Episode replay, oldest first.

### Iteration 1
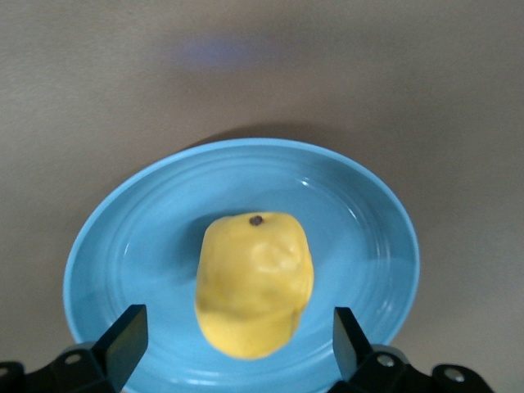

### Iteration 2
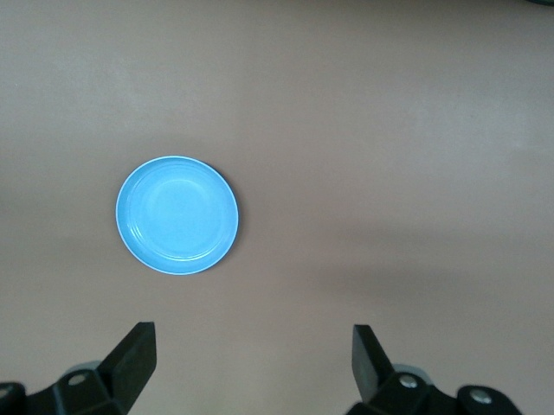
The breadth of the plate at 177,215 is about 20.1 cm.
